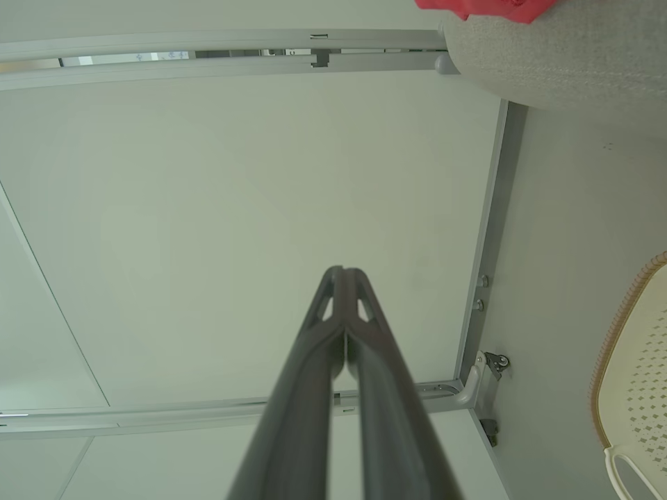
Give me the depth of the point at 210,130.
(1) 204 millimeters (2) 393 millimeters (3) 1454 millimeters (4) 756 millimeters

4

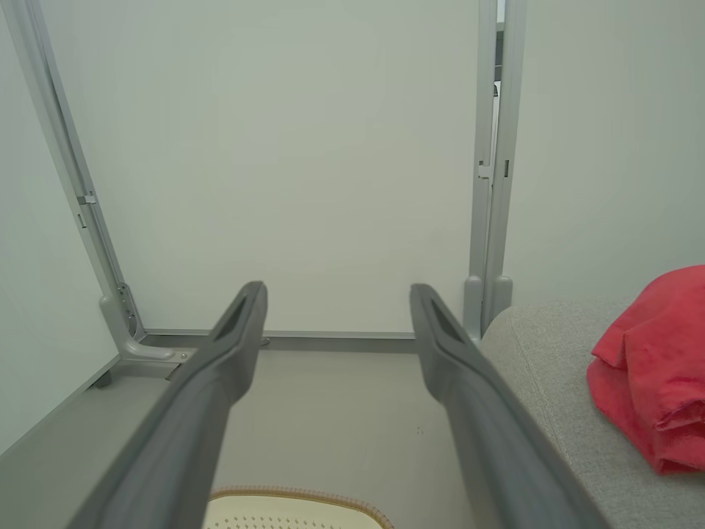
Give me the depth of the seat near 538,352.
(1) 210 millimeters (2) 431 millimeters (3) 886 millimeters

2

